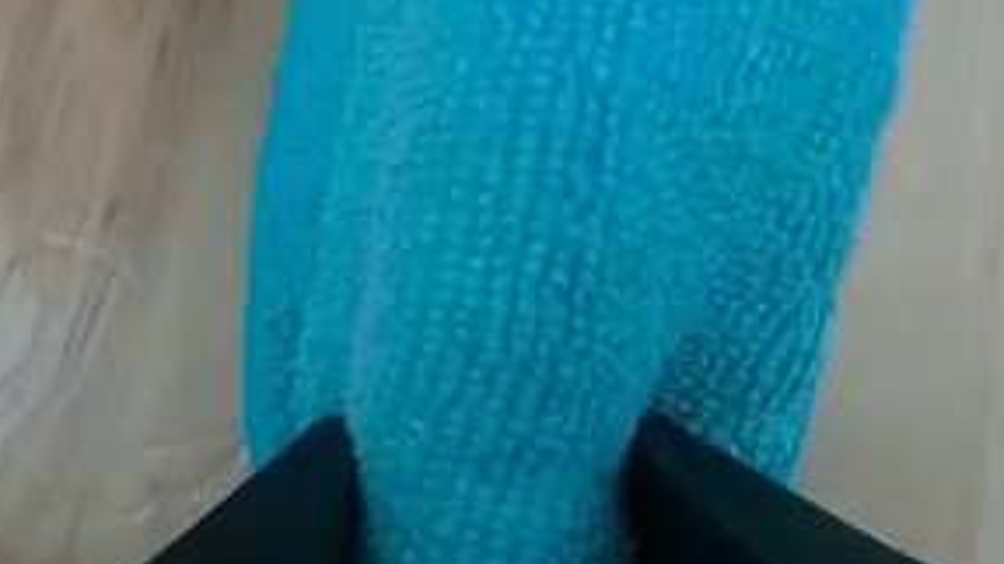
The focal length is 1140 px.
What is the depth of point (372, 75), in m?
0.10
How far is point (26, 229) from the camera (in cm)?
13.0
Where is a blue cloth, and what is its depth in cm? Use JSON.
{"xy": [589, 75], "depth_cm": 9.7}
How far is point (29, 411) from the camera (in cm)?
12.8
